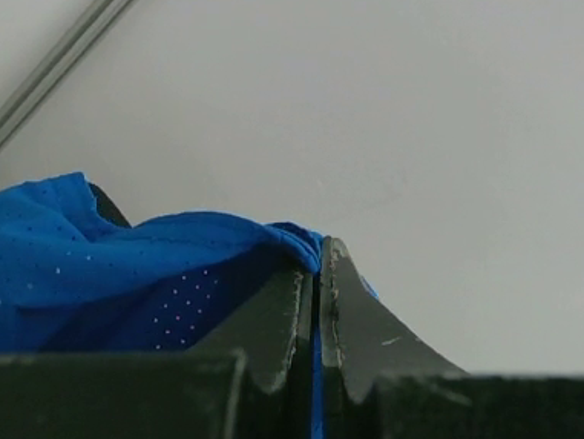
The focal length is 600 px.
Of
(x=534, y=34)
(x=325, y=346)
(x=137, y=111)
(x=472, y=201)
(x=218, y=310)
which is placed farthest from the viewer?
(x=137, y=111)

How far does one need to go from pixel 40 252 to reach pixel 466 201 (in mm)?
620

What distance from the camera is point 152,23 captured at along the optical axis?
2.641 feet

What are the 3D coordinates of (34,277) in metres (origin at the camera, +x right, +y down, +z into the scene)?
(-0.061, 0.013, 0.144)

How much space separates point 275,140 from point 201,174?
0.118 meters

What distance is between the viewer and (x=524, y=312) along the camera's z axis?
0.705 m

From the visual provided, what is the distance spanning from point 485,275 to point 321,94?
0.297m

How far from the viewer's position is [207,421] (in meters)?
0.035

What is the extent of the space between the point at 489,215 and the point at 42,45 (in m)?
0.637

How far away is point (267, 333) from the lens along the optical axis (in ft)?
0.288

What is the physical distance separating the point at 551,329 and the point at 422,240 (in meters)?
0.180

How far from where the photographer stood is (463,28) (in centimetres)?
66.9

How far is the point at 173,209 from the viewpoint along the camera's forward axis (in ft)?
2.771

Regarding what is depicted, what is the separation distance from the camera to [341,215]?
76.2 cm

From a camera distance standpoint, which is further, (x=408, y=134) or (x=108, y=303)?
(x=408, y=134)

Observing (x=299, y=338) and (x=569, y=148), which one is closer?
(x=299, y=338)

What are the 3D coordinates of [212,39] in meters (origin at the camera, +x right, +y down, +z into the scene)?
(-0.105, -0.238, 0.779)

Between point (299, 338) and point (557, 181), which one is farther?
point (557, 181)

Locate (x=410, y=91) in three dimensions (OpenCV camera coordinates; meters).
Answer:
(0.141, -0.153, 0.704)

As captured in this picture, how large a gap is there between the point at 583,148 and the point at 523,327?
22.1cm

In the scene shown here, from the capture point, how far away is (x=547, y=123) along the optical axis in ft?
2.155

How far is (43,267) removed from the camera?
144 mm

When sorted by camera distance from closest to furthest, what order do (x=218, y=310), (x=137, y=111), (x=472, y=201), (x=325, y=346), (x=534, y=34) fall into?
(x=325, y=346)
(x=218, y=310)
(x=534, y=34)
(x=472, y=201)
(x=137, y=111)
